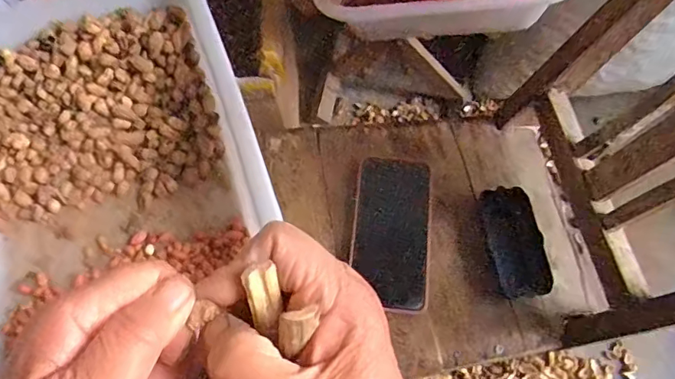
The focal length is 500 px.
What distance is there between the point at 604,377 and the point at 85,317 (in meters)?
0.77

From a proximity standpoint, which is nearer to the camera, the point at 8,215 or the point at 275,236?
the point at 275,236

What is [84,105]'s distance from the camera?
1.603ft

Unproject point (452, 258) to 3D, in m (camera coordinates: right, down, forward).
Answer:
(0.119, 0.071, 0.519)

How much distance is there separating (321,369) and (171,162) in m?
0.36

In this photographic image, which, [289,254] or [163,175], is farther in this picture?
[163,175]

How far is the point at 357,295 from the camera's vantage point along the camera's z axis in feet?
0.65

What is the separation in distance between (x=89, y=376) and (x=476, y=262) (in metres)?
0.41

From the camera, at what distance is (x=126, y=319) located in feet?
0.62

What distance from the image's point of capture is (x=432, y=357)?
19.02 inches

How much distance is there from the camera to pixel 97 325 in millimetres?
188

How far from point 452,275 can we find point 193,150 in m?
0.29

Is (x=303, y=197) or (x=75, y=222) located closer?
(x=75, y=222)

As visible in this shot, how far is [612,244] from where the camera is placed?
1.481 feet

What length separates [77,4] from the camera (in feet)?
1.69

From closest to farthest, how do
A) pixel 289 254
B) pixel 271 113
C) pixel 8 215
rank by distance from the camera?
pixel 289 254
pixel 8 215
pixel 271 113

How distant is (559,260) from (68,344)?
0.48 metres

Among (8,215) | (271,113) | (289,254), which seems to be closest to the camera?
(289,254)

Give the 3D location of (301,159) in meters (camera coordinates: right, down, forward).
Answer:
(-0.041, -0.034, 0.573)

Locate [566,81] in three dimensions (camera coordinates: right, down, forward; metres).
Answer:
(0.232, -0.110, 0.511)

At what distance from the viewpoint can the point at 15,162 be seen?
0.49 metres

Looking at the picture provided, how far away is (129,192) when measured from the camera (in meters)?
0.49

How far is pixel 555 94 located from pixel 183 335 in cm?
44.7
